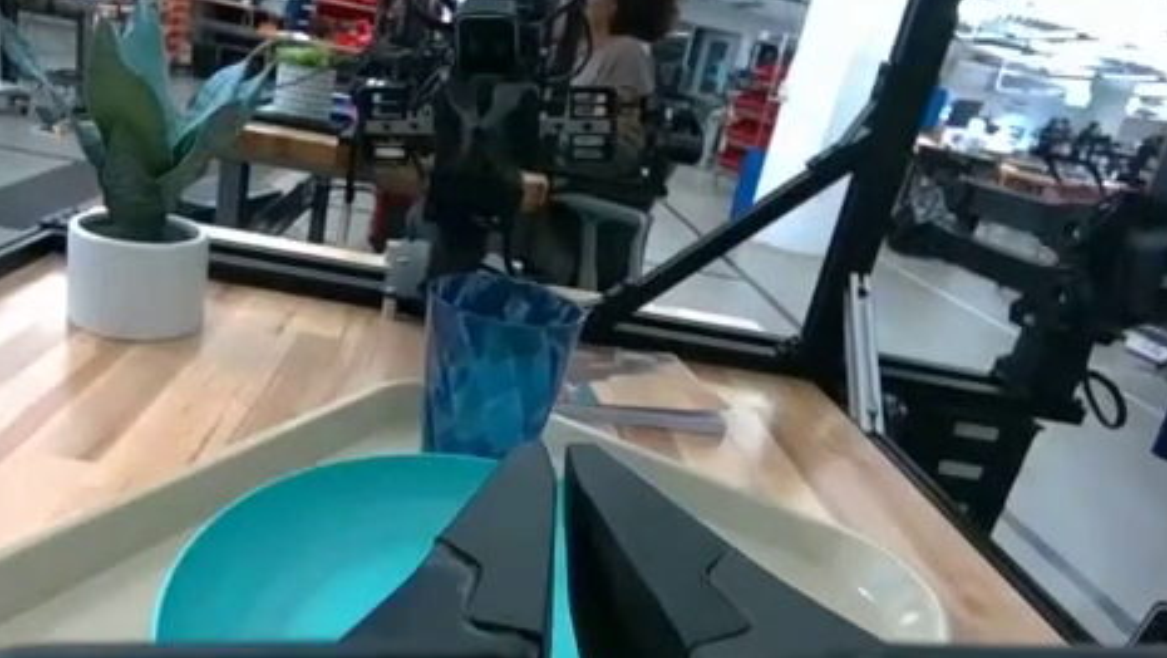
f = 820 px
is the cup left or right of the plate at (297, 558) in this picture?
right

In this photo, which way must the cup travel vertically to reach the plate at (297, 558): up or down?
down

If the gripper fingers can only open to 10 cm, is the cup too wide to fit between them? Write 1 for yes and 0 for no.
0

